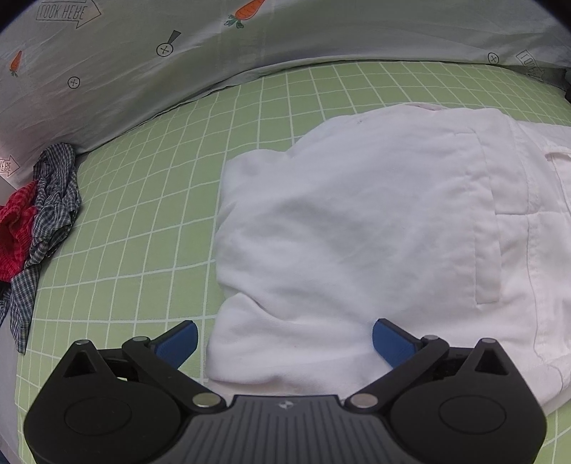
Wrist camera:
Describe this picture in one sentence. A black gripper with two blue-grey tips is in front of a crumpled white garment on a green grid mat, with dark and red checked cloth off to the left.
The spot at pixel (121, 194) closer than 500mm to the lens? yes
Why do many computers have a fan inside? The fan moves air over the parts to keep them from getting too hot.
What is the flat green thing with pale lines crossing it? A mat with a grid
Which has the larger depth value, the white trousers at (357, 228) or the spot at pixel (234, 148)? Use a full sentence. Of the white trousers at (357, 228) and the spot at pixel (234, 148), the one farther from the camera is the spot at pixel (234, 148).
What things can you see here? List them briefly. White garment, green mat, checked cloths, patterned fabric, black gripper
